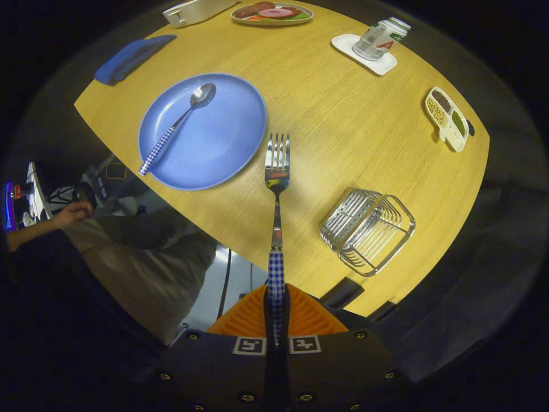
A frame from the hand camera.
**Taking 69 centimeters as the threshold, is the surface at (318, 208) beyond it from the camera? Answer yes or no.**
no

**Along the optical axis, what's the offset from the worktop at (342, 132) to the surface at (413, 251), in cm?**
5.3 centimeters

**What's the range from the camera to the surface at (241, 217), in cm?**
28.8 centimeters

**How far does the surface at (241, 171) lie from the point of view of this shot, in cm?**
27.0 centimeters

**hey which is further back, the surface at (343, 94) or the surface at (378, 241)**
the surface at (378, 241)

**How far back from the lens is the surface at (334, 143), in cm?**
26.7 centimeters

